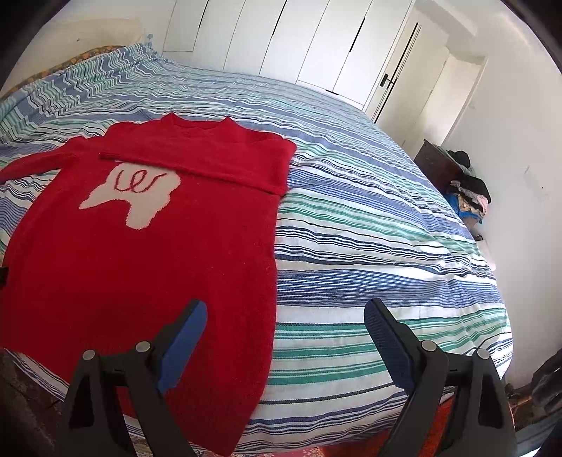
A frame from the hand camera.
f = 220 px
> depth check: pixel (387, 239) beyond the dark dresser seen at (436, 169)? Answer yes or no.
No.
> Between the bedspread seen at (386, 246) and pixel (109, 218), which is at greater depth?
The bedspread seen at (386, 246).
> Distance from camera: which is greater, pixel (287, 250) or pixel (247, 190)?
Pixel (247, 190).
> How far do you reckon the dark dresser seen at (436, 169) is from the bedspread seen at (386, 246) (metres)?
1.697 metres.
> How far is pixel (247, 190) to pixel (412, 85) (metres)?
3.041 metres.
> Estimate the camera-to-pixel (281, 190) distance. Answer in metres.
0.282 metres.
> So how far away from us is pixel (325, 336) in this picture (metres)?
0.157 metres.
